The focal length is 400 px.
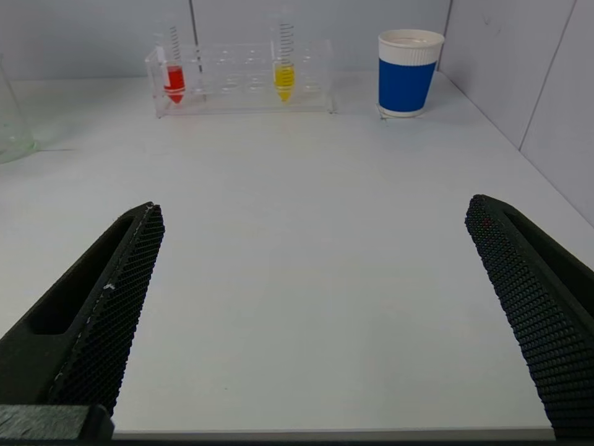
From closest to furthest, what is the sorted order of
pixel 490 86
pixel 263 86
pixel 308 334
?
pixel 308 334 → pixel 490 86 → pixel 263 86

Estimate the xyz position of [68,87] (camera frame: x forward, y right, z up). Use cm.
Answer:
(63.9, -36.9, 22.0)

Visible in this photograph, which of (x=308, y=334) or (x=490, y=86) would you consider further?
(x=490, y=86)

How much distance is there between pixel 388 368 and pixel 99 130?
44.8 cm

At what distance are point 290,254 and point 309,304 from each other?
0.169 ft

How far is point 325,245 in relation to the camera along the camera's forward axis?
0.319 meters

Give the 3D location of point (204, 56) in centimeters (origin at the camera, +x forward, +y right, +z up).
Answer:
(66.1, -15.3, 27.4)

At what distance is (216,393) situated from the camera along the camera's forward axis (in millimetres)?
220

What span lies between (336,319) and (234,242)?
10.9 cm

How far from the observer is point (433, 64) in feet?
1.561

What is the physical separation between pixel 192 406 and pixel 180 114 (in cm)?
41.2

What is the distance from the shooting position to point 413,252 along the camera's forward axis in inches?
12.33

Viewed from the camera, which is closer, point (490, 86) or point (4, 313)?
point (4, 313)

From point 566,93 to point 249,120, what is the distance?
33.6 centimetres

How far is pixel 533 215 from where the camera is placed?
34.9 cm

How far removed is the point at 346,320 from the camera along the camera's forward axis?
0.854ft

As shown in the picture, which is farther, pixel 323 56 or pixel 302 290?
pixel 323 56

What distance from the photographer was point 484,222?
11.8cm

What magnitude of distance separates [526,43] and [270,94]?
299 millimetres

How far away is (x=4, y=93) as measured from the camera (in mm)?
412

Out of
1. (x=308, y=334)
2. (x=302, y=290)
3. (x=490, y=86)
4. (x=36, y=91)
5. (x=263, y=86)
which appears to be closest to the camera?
(x=308, y=334)

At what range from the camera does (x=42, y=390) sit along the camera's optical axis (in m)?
0.064

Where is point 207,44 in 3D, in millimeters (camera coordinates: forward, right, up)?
(649, -145, 288)
